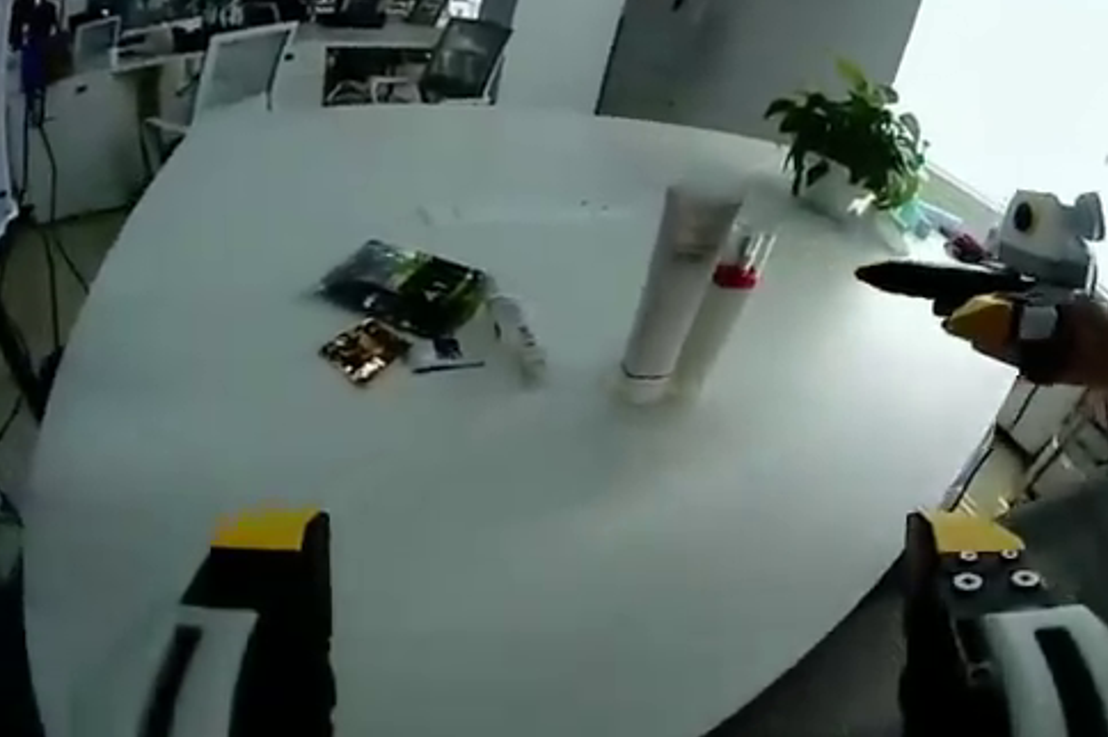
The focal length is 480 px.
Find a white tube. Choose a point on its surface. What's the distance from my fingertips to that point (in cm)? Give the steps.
Where the fingertips would meet: pixel (613, 488), depth ≈ 12.4 cm
White tube: pixel (697, 220), depth ≈ 31.0 cm
Forward = object depth - fingertip depth = 31.0 - 12.4 = 18.6 cm
Right of the fingertips ≈ 5.1 cm
Down from the fingertips ≈ -10.4 cm
Total distance = sqrt(forward^2 + right^2 + down^2) = sqrt(18.6^2 + 5.1^2 + (-10.4)^2) = 21.9 cm
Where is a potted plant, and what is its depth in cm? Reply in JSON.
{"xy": [855, 136], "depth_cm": 93.9}
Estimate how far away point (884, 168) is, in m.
0.932
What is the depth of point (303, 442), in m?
0.271
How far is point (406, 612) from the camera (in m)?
0.207
